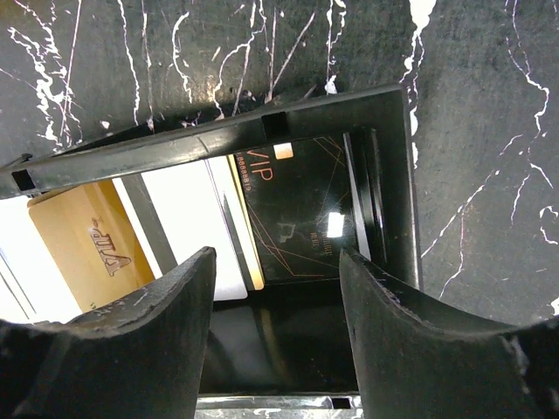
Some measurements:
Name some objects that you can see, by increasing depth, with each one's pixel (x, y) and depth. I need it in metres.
1. black plastic tray: [374, 123]; 0.095 m
2. black VIP card: [297, 195]; 0.185 m

